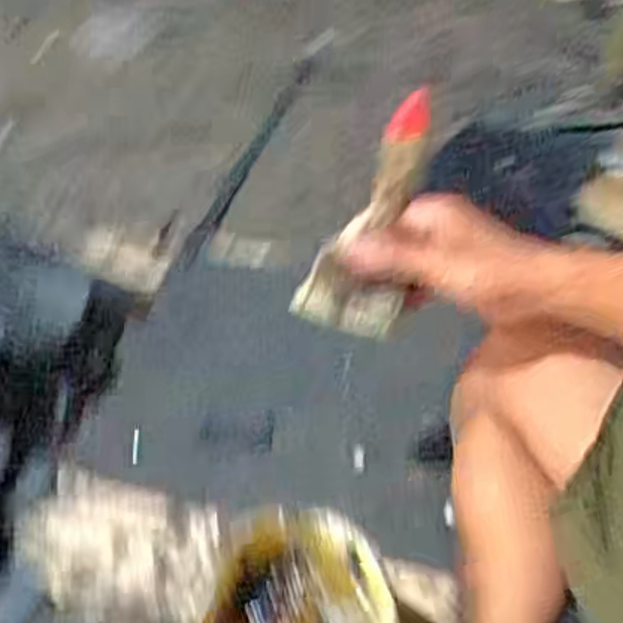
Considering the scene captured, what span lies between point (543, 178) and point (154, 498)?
0.582 meters

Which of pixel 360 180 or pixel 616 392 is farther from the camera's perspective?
pixel 360 180

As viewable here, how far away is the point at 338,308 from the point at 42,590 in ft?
1.071

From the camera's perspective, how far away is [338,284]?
0.594m

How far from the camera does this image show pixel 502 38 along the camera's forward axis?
3.765 ft

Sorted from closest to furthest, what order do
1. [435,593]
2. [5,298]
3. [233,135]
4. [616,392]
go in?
[616,392]
[435,593]
[5,298]
[233,135]

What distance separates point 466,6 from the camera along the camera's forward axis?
3.815 ft

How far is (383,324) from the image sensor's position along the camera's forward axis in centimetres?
61.7

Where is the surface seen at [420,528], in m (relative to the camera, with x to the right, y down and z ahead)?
(0.099, 0.196, 0.778)

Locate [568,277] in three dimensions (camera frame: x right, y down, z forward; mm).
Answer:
(167, -22, 562)

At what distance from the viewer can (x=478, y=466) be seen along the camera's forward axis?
62.1 cm

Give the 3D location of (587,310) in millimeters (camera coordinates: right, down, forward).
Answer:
(177, -1, 553)

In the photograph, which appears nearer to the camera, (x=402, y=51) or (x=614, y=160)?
(x=614, y=160)

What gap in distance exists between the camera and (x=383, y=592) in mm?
560

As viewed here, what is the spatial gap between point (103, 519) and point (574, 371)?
15.90 inches

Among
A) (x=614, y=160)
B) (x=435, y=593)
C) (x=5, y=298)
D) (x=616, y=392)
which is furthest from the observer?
(x=614, y=160)

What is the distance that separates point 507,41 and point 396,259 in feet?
2.242

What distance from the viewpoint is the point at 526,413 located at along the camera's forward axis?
610mm

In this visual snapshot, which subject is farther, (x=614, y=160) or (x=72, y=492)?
(x=614, y=160)

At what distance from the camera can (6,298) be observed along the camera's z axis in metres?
0.832

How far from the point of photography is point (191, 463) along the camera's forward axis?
0.783 meters

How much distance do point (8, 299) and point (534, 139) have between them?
0.621 meters

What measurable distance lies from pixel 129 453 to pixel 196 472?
62mm
